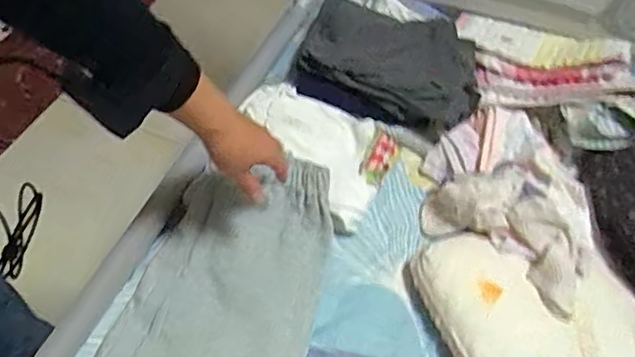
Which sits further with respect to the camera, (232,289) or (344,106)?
(344,106)

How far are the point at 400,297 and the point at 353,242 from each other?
0.292 feet

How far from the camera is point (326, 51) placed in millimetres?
764

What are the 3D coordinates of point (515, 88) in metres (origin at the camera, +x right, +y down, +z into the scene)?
(0.277, -0.126, 0.790)

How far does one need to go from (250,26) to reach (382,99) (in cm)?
125.0

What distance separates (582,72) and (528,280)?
0.31 m

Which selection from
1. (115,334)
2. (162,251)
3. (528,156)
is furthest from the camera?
(528,156)

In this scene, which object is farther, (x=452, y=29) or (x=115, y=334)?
(x=452, y=29)

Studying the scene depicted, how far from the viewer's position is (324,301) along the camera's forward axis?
0.68m

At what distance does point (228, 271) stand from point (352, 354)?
6.84 inches

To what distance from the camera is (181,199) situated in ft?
2.30

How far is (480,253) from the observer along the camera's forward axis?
0.69 m

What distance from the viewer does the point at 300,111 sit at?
0.75 m

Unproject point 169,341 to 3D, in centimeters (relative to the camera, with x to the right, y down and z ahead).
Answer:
(-16.3, 17.9, 62.0)

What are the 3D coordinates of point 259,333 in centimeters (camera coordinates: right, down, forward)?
(-6.6, 17.5, 63.7)

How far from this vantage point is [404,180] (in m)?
0.78

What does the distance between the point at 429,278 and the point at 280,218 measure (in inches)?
7.60

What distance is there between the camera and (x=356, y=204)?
71.5 cm

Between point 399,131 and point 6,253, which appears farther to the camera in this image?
point 399,131

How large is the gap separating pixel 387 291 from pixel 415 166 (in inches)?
7.70

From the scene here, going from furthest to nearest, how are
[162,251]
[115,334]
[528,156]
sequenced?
[528,156], [162,251], [115,334]

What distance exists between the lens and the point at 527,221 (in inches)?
26.72

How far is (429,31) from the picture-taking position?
0.79 metres
